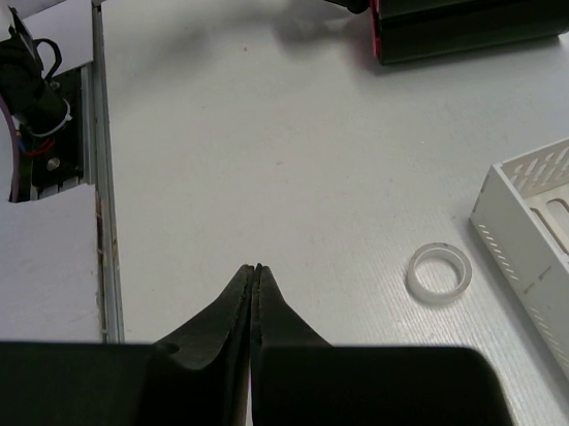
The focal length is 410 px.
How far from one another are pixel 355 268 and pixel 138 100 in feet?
1.26

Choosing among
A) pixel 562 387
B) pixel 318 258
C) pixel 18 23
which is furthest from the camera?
pixel 18 23

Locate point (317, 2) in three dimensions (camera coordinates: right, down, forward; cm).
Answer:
(4.5, -29.1, 57.1)

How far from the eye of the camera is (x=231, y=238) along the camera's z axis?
0.42 m

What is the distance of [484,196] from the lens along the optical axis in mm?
333

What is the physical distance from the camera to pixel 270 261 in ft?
1.32

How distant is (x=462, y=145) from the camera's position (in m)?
0.42

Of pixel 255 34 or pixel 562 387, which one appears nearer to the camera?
pixel 562 387

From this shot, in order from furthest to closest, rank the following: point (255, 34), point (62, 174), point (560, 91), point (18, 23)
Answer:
point (255, 34)
point (62, 174)
point (18, 23)
point (560, 91)

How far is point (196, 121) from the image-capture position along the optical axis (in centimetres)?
51.5

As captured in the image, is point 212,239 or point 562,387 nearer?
point 562,387

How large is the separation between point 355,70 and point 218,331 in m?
0.47

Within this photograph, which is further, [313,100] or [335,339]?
[313,100]

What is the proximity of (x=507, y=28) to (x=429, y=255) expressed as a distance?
10.03 inches

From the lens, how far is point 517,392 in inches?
12.08

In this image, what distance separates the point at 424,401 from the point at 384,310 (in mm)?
342

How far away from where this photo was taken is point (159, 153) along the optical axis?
504mm

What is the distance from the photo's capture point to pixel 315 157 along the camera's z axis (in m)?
0.45

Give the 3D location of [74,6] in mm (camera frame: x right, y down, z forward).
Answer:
(-364, -358, 700)

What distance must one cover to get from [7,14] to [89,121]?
0.15 metres

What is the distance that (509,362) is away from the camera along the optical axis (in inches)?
12.49

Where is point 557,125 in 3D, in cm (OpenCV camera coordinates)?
(26.7, -8.6, 40.4)

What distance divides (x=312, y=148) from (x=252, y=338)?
38.7cm
